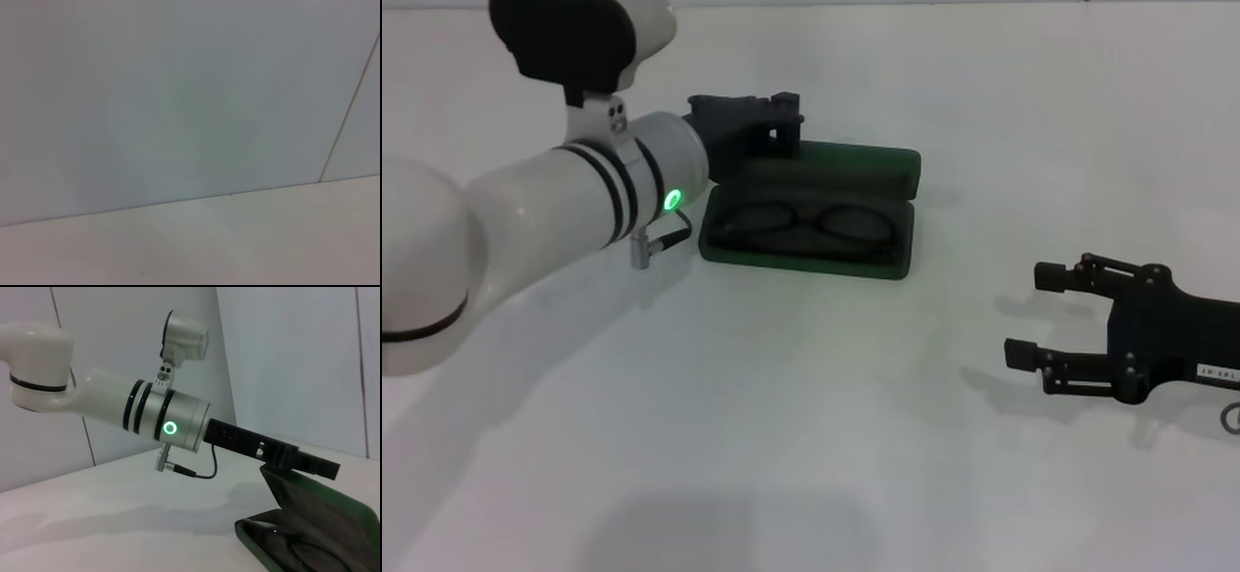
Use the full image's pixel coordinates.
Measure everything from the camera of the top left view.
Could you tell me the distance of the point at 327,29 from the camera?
0.344 meters

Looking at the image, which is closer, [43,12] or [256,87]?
[43,12]

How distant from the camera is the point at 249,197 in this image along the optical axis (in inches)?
16.22

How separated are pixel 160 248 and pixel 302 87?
0.212 m

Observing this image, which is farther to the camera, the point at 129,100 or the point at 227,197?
the point at 227,197

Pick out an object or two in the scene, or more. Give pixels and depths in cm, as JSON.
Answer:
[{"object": "pale wall", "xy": [178, 89], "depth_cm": 30.5}]

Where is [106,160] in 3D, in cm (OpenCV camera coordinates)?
(-6.8, 1.4, 31.1)

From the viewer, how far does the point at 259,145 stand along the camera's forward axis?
1.270ft

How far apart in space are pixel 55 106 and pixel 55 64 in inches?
1.26

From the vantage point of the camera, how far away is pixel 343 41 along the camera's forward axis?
36.2 centimetres

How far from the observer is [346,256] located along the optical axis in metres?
0.354

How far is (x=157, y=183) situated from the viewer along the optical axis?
13.83 inches

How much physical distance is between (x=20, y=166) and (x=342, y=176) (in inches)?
15.73

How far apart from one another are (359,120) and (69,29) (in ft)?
1.166

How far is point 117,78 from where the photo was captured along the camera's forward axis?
0.908 feet

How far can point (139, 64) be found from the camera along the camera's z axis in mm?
279

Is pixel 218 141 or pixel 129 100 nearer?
pixel 129 100

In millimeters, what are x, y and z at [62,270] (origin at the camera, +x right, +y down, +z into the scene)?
(-92, 94, 271)
